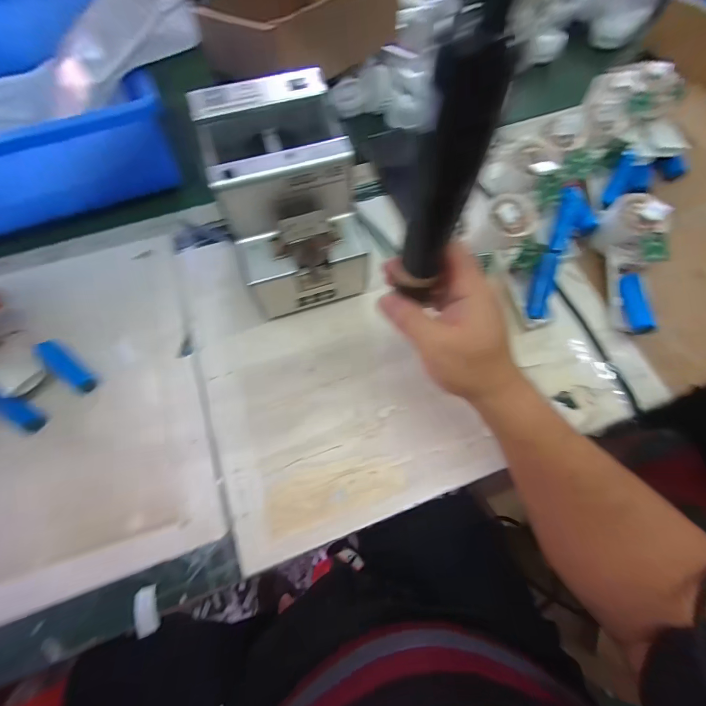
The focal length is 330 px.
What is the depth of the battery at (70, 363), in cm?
35.3
